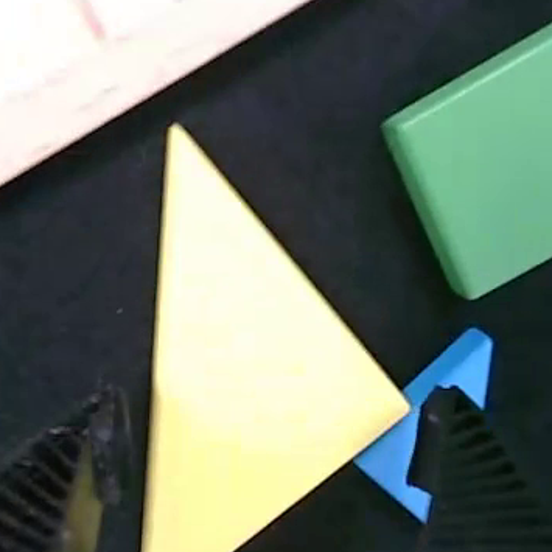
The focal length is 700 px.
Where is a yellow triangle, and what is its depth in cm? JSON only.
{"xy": [238, 381], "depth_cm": 13.3}
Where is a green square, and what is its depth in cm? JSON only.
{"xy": [518, 146], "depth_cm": 12.1}
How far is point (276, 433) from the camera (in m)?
0.137
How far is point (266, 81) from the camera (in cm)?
12.0
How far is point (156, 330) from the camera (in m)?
0.130
